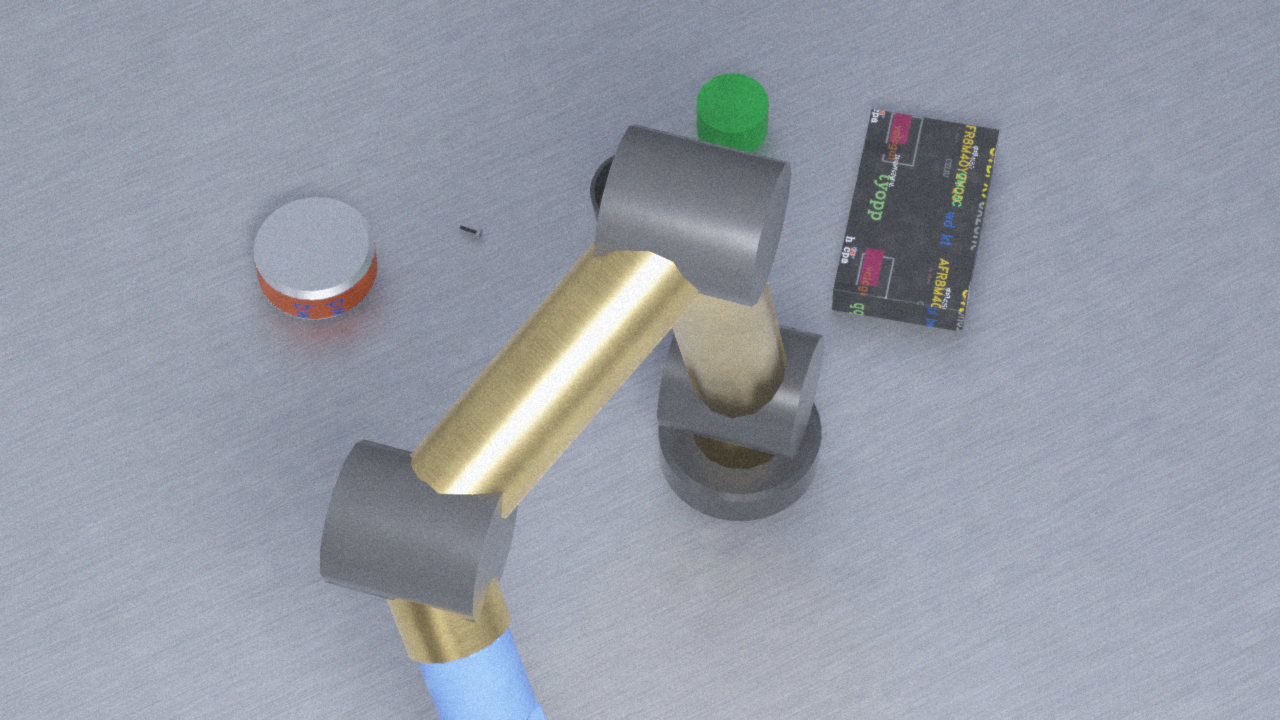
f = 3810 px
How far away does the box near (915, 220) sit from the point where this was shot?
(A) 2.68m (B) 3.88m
(A) 2.68m
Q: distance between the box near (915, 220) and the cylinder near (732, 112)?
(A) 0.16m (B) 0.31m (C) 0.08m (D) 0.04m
(A) 0.16m
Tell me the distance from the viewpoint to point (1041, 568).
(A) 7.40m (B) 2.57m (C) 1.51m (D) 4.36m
(B) 2.57m
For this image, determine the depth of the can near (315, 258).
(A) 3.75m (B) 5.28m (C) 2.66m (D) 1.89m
(C) 2.66m
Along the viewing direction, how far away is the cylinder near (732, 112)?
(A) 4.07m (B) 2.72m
(B) 2.72m
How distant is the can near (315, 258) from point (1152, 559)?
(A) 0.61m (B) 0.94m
(A) 0.61m
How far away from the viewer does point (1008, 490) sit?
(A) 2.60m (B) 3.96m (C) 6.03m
(A) 2.60m
